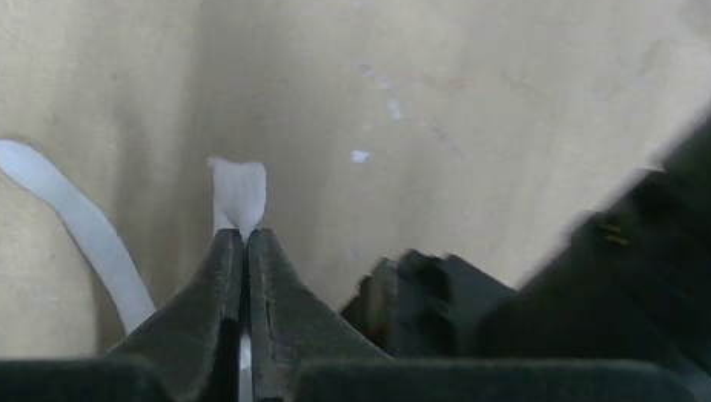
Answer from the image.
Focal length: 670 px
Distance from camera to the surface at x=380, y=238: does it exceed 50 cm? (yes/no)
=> No.
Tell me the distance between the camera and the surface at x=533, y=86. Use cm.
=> 29 cm.
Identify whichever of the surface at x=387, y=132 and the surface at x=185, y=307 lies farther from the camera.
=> The surface at x=387, y=132.
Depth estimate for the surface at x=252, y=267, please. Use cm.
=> 12 cm.
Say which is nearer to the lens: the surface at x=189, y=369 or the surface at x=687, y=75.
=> The surface at x=189, y=369.
